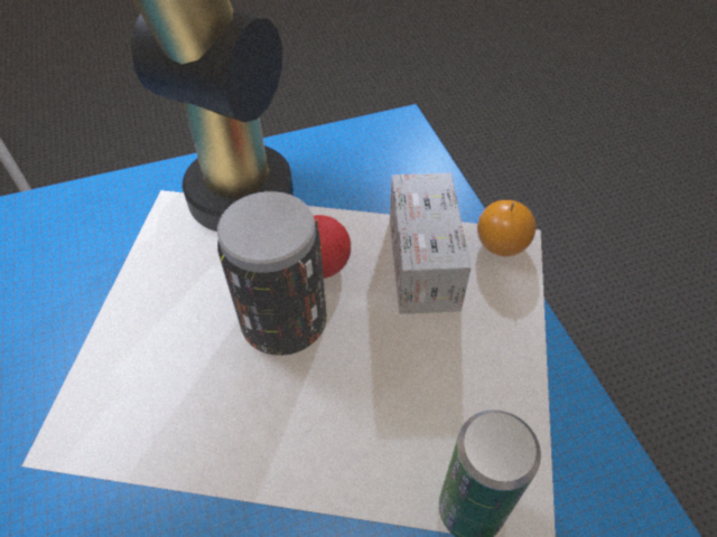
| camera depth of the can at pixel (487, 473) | 369 mm |
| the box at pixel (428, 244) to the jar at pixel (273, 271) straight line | 164 mm |
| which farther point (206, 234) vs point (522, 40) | Point (522, 40) |
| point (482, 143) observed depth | 1917 mm |
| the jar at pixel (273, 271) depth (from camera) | 474 mm |
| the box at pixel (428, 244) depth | 566 mm |
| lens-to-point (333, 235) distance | 593 mm |
